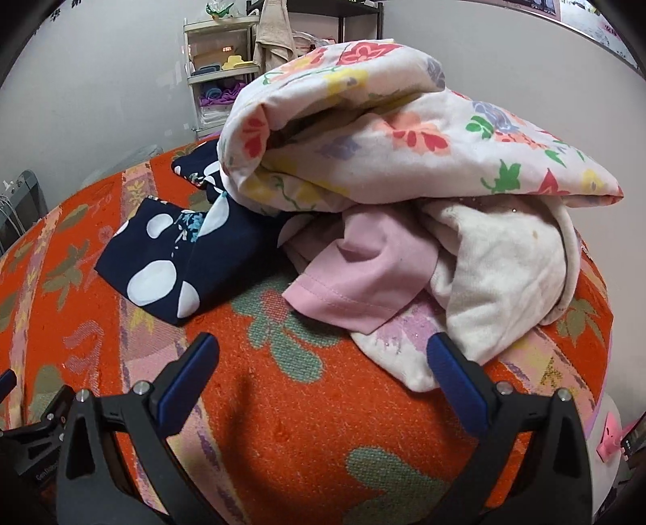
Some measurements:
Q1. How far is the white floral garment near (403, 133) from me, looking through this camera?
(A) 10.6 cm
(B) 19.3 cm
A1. (A)

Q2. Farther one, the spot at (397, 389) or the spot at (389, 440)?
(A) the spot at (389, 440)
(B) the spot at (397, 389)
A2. (B)

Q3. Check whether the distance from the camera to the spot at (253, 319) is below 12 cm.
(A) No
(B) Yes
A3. (A)

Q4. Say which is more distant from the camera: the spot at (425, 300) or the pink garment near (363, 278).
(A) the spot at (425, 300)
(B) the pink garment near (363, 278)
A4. (A)

